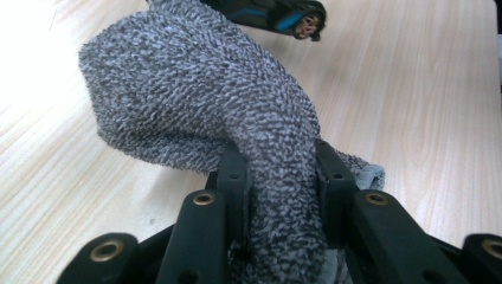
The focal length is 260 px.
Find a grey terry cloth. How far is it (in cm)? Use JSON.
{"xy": [192, 91], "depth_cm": 8.0}
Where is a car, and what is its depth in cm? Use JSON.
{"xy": [294, 18], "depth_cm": 17.1}
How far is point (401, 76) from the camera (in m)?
0.25
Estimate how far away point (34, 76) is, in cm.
20.2
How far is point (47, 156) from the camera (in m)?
0.17
